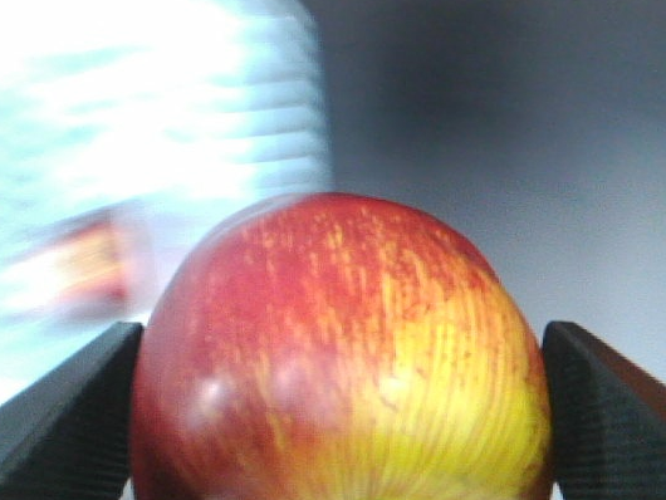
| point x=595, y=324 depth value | 13.2 in |
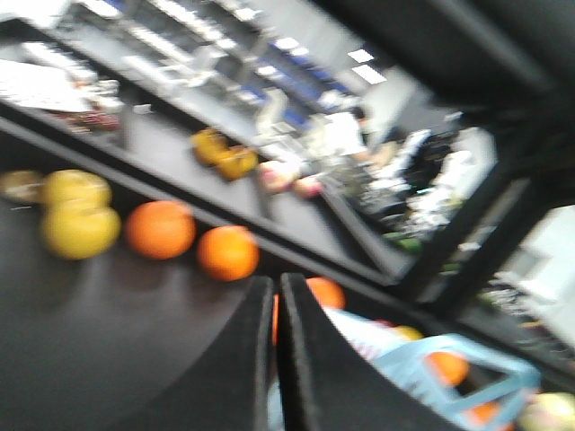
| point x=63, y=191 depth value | 25.2 in |
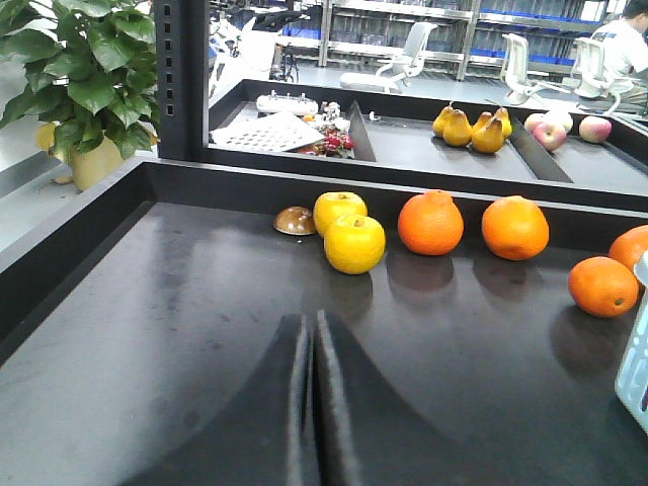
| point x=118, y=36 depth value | 73.1 in |
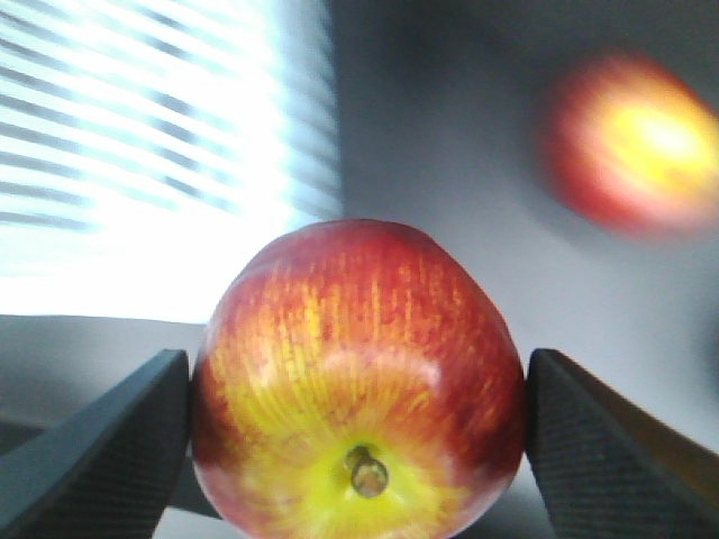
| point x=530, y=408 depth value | 4.6 in |
